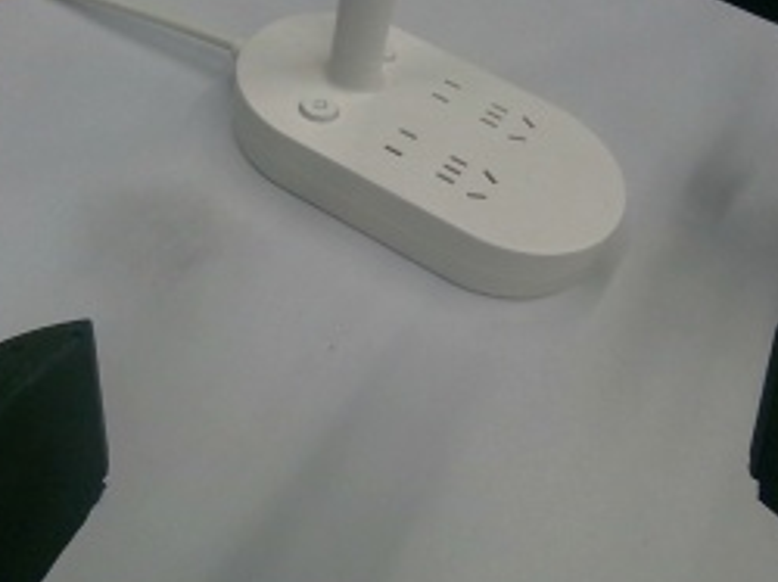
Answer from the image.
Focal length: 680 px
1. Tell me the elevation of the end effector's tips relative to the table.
approx. 0.123 metres
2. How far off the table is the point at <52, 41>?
approx. 0.000 metres
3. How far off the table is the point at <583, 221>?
approx. 0.031 metres
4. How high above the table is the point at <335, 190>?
approx. 0.016 metres
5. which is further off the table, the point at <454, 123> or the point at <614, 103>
the point at <454, 123>
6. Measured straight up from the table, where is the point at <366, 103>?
approx. 0.031 metres
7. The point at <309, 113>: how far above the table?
approx. 0.032 metres
